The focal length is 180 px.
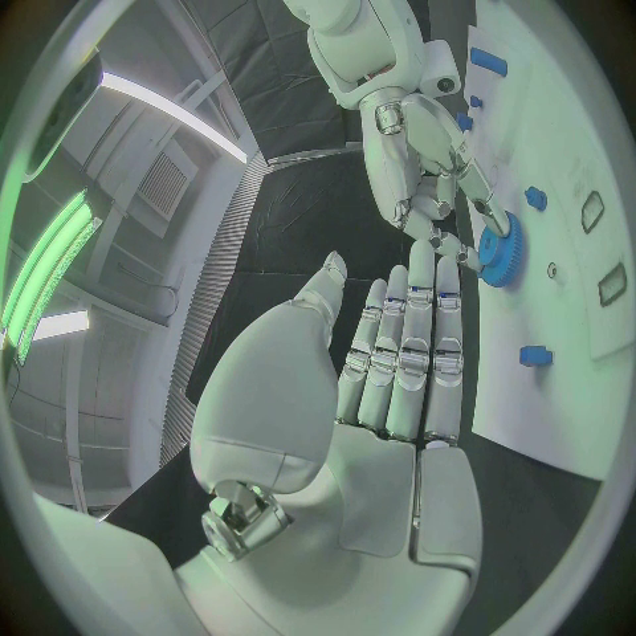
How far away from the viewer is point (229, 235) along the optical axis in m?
1.27

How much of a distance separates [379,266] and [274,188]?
36.76 inches

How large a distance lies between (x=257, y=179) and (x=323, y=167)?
68.8 centimetres

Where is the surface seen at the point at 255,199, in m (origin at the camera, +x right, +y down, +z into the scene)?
(-0.515, -0.767, 1.224)

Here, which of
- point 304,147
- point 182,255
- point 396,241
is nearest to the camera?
point 396,241

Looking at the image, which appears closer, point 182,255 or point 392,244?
point 392,244

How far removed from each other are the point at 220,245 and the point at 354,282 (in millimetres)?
1164

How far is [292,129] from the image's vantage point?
971mm

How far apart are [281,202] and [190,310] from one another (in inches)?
39.41

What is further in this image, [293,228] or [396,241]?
[293,228]

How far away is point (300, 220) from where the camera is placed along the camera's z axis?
0.96 m

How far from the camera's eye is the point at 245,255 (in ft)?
3.58

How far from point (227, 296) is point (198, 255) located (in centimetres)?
72.4

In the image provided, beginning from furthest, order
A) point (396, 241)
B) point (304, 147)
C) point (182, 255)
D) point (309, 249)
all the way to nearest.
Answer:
point (182, 255), point (304, 147), point (309, 249), point (396, 241)

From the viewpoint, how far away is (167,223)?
1.48 metres

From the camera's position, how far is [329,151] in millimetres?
1055

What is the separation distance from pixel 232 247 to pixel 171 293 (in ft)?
2.70

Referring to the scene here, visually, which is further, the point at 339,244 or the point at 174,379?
the point at 174,379

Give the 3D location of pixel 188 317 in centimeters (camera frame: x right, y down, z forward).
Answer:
(-107.4, -2.7, 122.4)

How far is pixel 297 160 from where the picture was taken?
1.15 meters

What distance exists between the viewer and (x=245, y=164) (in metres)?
1.54

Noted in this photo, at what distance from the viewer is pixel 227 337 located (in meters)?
0.94

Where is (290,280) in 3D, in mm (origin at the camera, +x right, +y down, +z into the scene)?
(-152, -167, 889)
